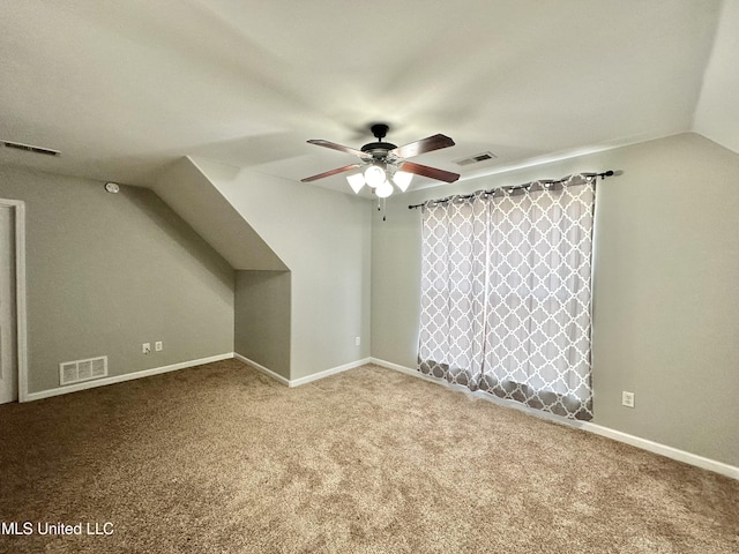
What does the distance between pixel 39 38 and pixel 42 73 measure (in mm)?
335

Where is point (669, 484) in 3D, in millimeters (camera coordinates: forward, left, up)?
(2014, -1963, -1358)

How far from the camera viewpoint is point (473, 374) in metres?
3.27

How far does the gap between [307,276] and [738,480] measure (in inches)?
151

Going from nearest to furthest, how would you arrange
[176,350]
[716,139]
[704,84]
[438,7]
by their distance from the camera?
[438,7] < [704,84] < [716,139] < [176,350]

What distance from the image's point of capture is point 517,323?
2.99 meters

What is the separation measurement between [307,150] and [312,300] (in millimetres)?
1772

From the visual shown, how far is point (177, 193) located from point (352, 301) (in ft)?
7.95

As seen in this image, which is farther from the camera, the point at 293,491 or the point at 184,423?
the point at 184,423

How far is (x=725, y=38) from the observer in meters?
1.22

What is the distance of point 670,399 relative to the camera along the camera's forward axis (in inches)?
90.0

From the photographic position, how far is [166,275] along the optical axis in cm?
396

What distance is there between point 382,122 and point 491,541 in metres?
2.51

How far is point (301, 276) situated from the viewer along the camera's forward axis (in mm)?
3615

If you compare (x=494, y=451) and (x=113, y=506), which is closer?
(x=113, y=506)

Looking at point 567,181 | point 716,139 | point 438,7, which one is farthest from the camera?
point 567,181

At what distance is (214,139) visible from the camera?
7.78ft

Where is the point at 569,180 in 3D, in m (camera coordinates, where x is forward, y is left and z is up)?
(2.63, -1.72, 0.83)

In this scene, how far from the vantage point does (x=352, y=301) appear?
4.19 metres

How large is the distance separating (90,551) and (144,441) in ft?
3.30

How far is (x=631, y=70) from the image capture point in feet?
4.93

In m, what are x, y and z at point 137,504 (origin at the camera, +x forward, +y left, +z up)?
(1.79, 1.35, -1.33)
